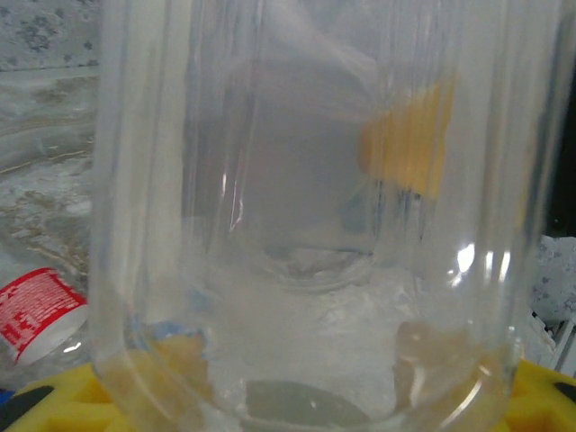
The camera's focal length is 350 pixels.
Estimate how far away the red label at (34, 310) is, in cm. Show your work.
True size ≈ 4.3 cm
Endpoints: (11, 283), (47, 326)
Size in pixels = √((47 − 11)² + (326 − 283)²) = 56 px
Depth = focal length × true size / size in pixels = 350 × 4.3 / 56 = 26.9 cm
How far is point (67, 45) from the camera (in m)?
0.467
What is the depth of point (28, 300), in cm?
26.1
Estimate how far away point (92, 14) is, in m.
0.457
